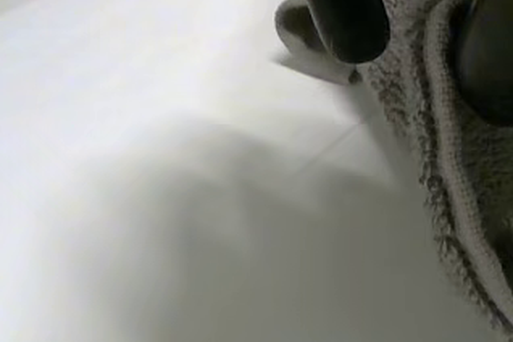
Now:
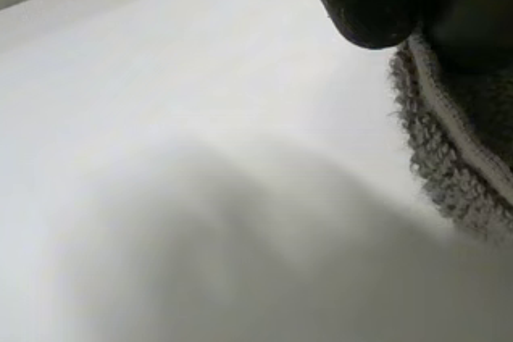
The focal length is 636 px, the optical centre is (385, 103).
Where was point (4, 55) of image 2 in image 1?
out of view
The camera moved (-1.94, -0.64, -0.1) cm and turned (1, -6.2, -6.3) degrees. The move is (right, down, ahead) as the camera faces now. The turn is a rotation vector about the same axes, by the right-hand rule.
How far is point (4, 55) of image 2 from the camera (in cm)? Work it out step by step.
Match in image 1: out of view, so can't triangulate
Depth by eye ≈ 47.8 cm
